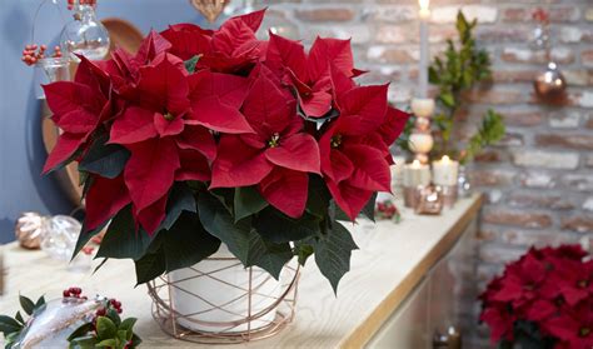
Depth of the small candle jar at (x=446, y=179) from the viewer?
2.44m
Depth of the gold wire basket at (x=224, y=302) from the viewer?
1.50m
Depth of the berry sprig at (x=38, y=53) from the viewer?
1.86m
